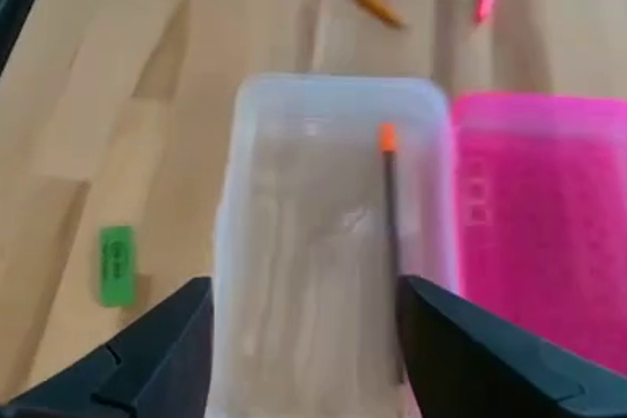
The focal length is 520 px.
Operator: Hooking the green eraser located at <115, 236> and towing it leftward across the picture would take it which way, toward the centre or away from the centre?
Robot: away from the centre
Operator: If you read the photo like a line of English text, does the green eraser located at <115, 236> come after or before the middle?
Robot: before
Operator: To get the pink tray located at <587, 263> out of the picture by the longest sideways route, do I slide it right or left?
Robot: left
